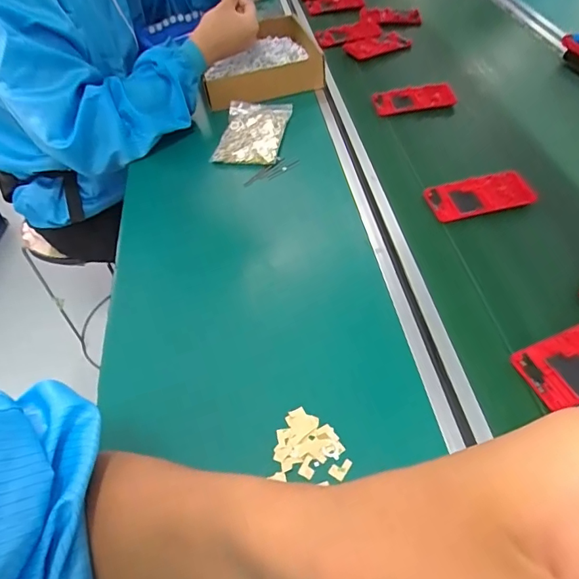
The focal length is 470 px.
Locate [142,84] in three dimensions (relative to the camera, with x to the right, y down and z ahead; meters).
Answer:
(-0.220, -0.306, 0.697)

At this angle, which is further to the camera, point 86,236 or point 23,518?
point 86,236

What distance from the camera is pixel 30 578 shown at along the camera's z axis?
229 millimetres

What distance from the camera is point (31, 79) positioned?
0.61 m

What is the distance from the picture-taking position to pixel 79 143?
0.68 metres

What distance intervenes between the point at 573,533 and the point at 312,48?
32.09 inches

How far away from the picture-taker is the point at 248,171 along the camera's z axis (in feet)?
2.18

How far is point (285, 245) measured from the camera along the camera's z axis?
2.470 ft

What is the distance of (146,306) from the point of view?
29.60 inches

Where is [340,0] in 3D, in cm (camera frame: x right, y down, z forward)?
(12.1, -68.9, 111.4)

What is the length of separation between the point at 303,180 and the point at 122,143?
0.911 feet

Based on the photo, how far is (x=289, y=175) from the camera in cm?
65.1

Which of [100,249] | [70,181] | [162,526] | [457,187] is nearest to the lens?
[162,526]

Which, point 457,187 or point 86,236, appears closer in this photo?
point 457,187

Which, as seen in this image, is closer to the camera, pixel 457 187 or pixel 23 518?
pixel 23 518

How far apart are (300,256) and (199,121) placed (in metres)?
0.28

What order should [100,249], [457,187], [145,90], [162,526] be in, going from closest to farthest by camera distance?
[162,526], [457,187], [145,90], [100,249]

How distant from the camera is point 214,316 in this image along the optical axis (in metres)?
0.81

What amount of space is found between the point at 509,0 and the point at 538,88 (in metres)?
0.32

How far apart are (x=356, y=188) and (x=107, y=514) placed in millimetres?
473

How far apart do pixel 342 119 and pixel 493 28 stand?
0.57 metres

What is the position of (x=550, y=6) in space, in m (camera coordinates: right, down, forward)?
(0.807, -0.876, 1.446)

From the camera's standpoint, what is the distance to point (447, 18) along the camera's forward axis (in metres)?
1.04
